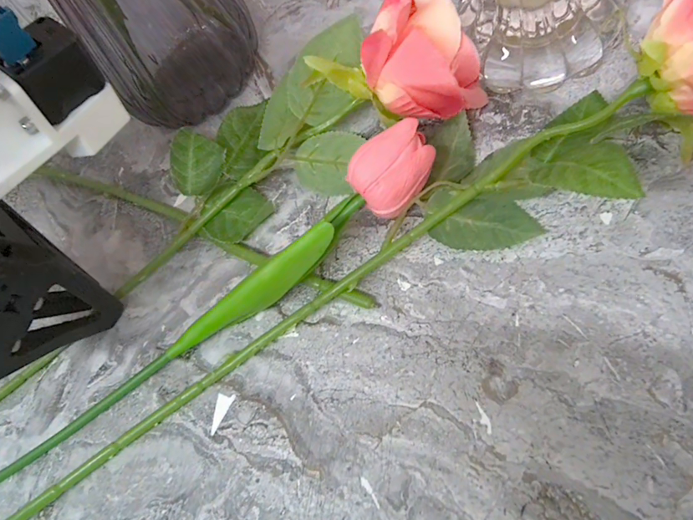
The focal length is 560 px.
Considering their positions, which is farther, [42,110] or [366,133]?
[366,133]

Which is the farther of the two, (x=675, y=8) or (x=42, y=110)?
(x=42, y=110)

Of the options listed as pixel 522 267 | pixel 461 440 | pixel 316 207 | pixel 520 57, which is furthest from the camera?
pixel 316 207

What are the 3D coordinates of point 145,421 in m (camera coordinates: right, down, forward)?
(-0.101, 0.076, 0.290)

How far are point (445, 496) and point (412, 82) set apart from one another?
17.9 cm

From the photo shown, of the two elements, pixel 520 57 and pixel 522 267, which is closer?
pixel 522 267

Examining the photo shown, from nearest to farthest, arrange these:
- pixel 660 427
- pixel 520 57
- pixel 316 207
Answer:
pixel 660 427, pixel 520 57, pixel 316 207

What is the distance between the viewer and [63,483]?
0.293 meters

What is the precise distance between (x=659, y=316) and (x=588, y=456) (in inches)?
2.41

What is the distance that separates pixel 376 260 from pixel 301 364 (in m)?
0.060

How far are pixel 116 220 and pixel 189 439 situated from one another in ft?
0.518

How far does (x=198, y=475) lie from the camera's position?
10.68 inches

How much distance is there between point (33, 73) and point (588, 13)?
0.847 ft

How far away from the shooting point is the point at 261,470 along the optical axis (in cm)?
26.1

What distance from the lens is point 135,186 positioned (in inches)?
15.00

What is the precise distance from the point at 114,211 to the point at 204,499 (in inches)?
7.66

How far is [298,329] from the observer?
0.286 m

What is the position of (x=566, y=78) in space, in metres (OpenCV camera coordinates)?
(0.116, -0.090, 0.288)

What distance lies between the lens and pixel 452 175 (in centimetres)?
28.7

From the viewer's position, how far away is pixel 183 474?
27.5 cm

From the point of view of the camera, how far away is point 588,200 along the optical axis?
25.7cm

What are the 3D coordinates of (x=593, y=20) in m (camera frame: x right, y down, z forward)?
(0.124, -0.112, 0.272)

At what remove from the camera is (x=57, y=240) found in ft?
1.266
